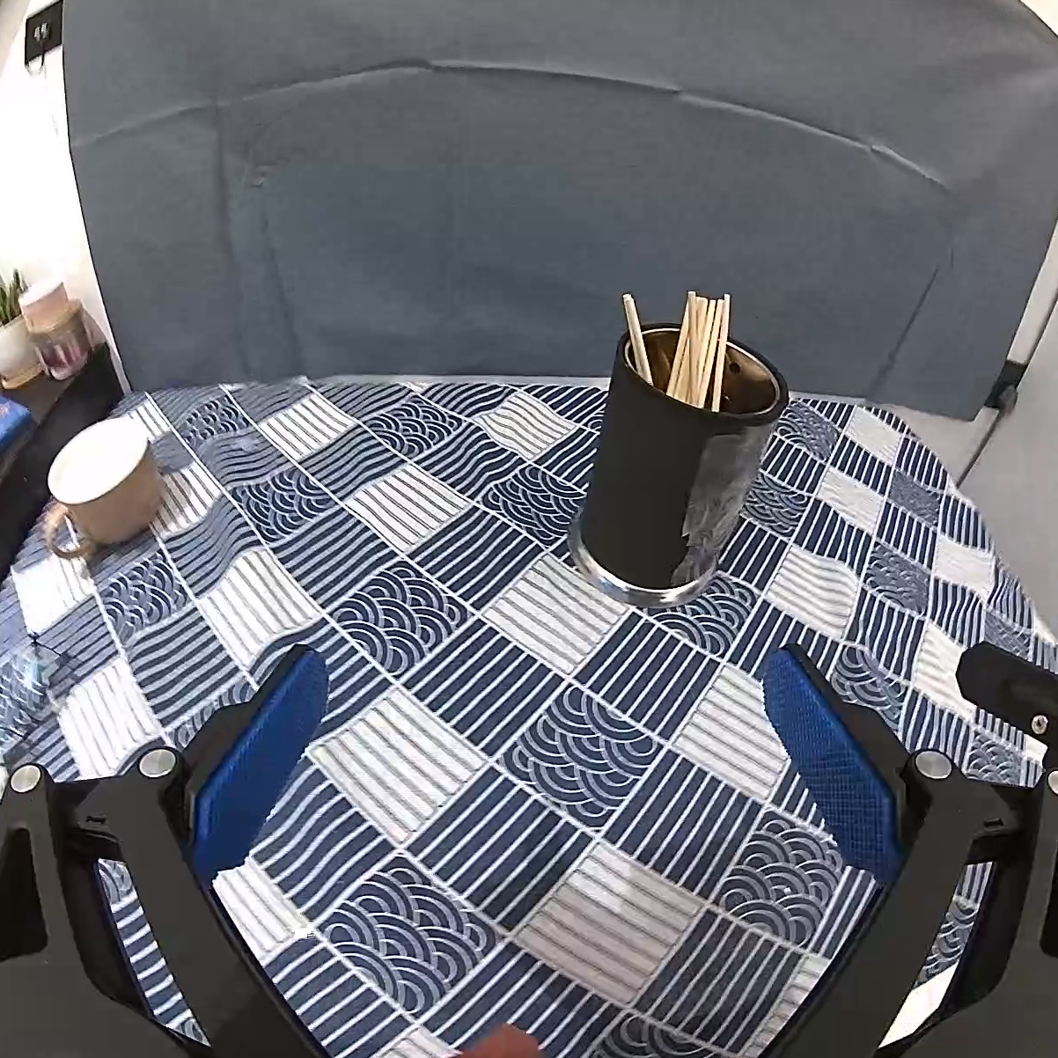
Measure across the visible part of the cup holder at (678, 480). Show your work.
Physical span ≈ 9.8 cm
Edge pixels: (596, 451), (748, 489)
Span in the image = √((748 - 596)² + (489 - 451)²) = 157 px
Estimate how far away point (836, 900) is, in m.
0.222
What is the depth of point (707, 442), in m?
0.282
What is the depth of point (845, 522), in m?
0.467
